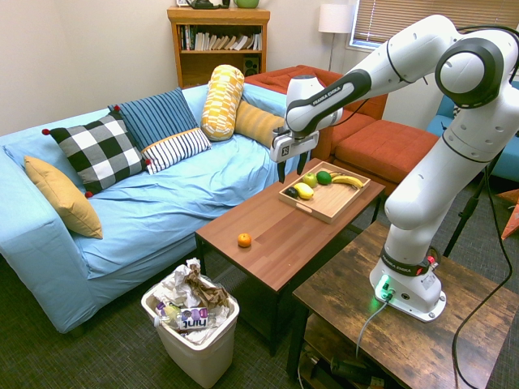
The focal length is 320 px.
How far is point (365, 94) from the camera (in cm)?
75.3
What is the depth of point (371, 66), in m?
0.73
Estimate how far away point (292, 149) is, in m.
1.05
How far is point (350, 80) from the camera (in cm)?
74.4
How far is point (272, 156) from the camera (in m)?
1.02
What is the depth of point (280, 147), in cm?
100.1
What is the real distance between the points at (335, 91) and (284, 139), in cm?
26.2
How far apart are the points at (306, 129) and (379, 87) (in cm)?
20.6
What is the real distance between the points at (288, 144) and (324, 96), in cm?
25.6
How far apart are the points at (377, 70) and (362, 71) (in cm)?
3.3
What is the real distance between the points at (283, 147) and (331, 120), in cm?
17.4
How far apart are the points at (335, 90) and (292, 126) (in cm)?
15.5
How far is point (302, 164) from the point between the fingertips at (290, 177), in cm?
6.1
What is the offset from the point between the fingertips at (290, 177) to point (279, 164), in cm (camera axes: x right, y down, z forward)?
-4.5, -4.0, -6.9
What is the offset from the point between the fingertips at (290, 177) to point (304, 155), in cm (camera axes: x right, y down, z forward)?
4.5, -7.8, -2.6
